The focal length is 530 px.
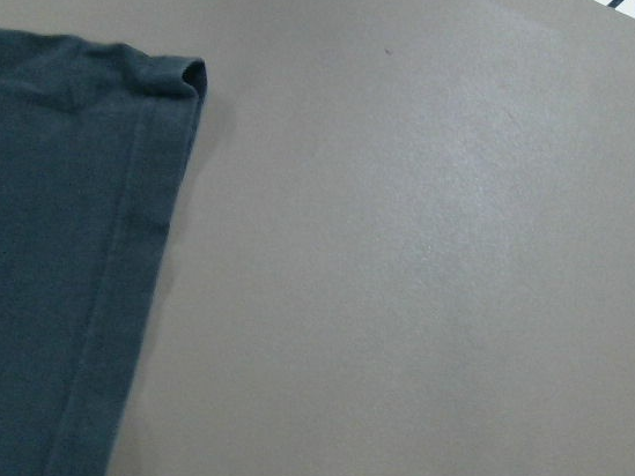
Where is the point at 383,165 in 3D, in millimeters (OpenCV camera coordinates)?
(30, -33, 248)

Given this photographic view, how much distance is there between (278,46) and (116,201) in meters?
0.105

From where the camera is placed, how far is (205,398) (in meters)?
0.212

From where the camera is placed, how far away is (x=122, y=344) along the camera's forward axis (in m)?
0.209

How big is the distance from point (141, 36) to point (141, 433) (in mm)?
175

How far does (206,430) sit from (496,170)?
17.5cm

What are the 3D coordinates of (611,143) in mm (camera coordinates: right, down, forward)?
(146, -47, 268)

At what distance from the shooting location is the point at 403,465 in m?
0.216

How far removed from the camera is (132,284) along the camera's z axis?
215 millimetres

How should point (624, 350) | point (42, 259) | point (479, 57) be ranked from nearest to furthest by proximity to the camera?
point (42, 259) < point (624, 350) < point (479, 57)

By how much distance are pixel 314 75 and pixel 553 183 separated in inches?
4.93

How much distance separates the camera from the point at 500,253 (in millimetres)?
245

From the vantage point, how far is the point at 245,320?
0.222m

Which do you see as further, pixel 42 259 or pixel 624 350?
pixel 624 350

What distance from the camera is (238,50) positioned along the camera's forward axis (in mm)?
253

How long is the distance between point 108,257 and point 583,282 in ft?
0.689

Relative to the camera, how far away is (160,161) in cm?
22.9

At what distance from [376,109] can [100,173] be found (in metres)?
0.128

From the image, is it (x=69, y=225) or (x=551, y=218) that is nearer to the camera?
(x=69, y=225)

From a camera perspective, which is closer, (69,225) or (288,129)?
(69,225)

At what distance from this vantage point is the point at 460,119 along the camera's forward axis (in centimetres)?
26.0

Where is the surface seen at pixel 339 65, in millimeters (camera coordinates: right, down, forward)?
(10, -83, 258)

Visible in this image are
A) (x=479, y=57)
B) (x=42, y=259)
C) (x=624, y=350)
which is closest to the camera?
(x=42, y=259)
